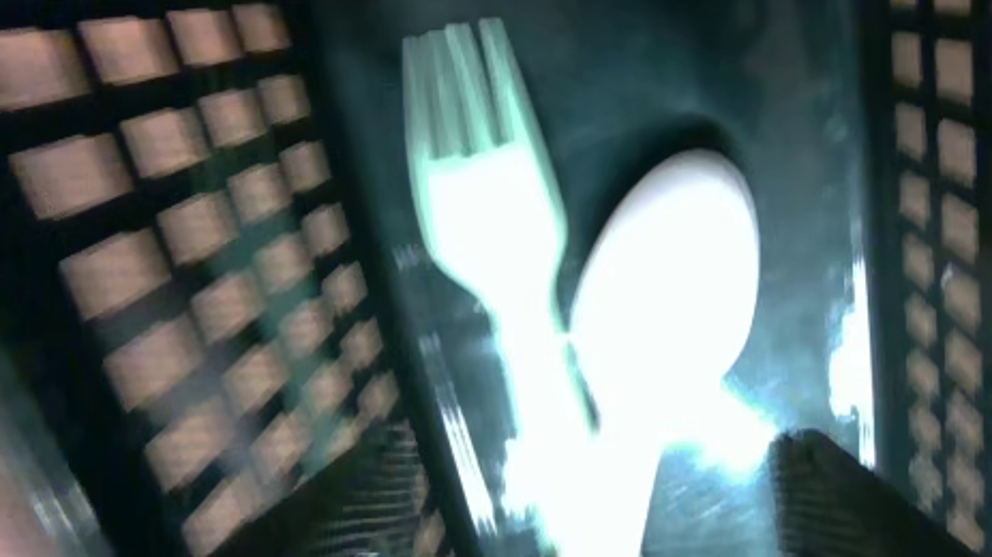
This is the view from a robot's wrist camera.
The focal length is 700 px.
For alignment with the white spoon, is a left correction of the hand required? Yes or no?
no
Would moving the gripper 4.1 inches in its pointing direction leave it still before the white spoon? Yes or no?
no
